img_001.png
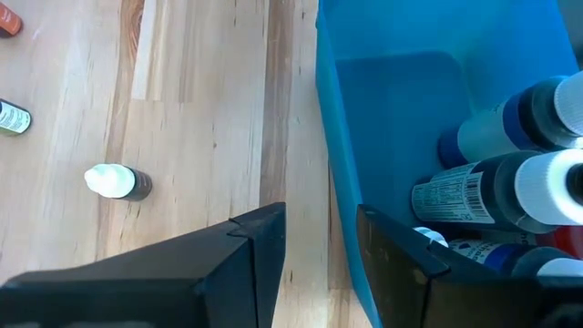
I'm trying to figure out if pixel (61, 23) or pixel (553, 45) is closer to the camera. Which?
pixel (553, 45)
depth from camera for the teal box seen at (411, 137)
20.6 cm
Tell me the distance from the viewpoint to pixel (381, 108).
20.8 cm
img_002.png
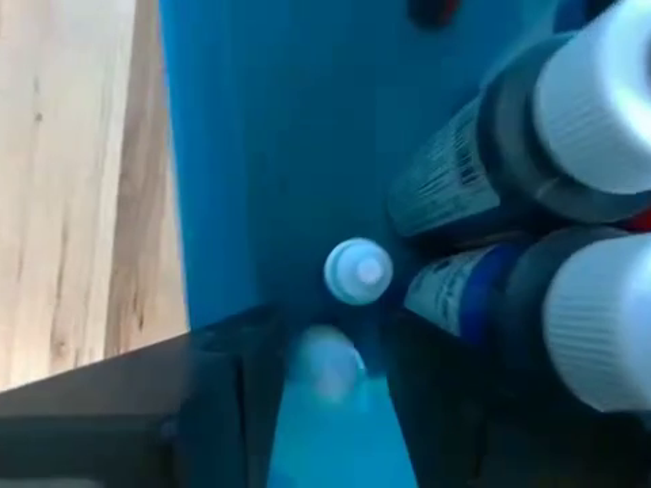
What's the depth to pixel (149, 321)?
14.6 cm
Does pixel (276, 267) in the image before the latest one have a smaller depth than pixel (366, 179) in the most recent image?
yes
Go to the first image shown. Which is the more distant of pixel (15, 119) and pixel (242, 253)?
pixel (15, 119)
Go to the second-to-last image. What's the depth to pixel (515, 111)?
14.1 cm
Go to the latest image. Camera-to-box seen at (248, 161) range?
15.1 cm
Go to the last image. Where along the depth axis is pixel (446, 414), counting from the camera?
7.1 cm
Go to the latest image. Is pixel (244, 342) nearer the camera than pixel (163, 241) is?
yes
